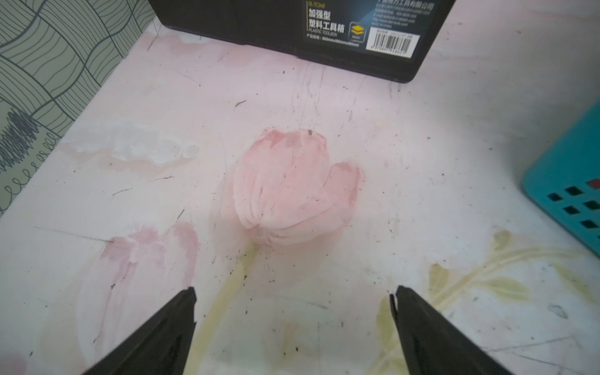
**Question:** Shift needed to aim at the yellow-lidded black toolbox at [292, 29], excluding any forward motion?
**Answer:** 0.1 in left; 4.8 in up

